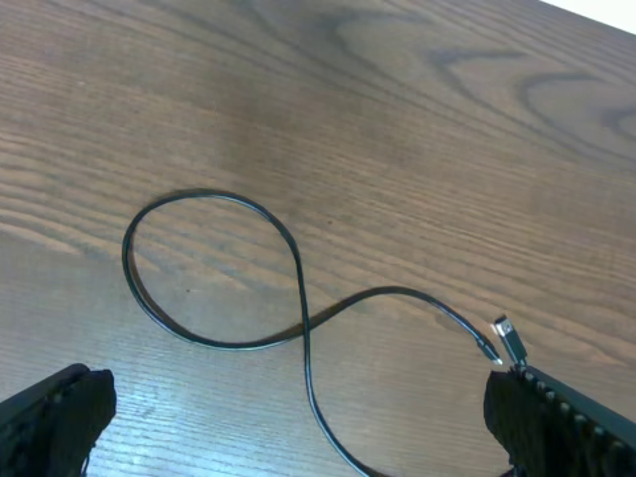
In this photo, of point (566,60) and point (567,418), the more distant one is point (566,60).
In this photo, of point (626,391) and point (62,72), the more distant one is point (626,391).
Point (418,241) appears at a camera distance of 395 mm.
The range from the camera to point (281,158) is 374 mm.
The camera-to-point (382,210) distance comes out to 390 mm.
